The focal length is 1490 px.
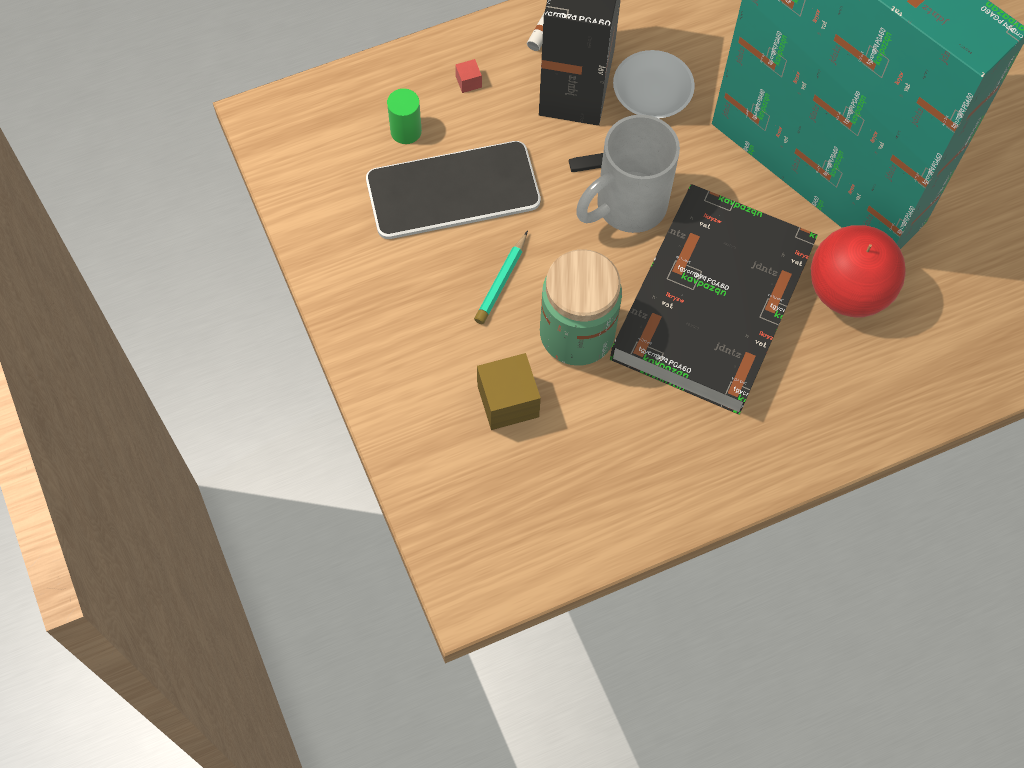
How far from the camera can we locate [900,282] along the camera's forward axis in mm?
1322

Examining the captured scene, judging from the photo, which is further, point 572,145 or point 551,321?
point 572,145

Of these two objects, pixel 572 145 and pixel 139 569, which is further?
pixel 572 145

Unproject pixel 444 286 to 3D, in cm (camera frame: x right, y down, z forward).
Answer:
(-6.3, -9.0, 137.7)

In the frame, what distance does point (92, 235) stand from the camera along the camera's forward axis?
97.00 inches

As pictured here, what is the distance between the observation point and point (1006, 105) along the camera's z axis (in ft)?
4.80

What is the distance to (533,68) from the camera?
4.832ft

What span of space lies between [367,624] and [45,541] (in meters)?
1.45

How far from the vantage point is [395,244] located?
139.3 centimetres

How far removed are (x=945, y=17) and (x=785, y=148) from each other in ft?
0.87

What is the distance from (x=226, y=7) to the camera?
2648 mm

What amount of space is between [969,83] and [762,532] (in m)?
1.23

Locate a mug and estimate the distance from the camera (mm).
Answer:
(625,191), 1337 mm

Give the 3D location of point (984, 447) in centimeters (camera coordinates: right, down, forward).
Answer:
(74.3, 10.0, 233.4)

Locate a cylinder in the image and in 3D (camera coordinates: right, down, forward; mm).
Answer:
(404,116), at (-101, -251, 1392)

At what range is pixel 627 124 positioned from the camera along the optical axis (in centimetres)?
134.4

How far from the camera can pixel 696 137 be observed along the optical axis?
1.44 meters

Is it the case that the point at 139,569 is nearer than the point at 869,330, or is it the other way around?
the point at 139,569

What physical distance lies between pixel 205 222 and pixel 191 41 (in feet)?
1.21
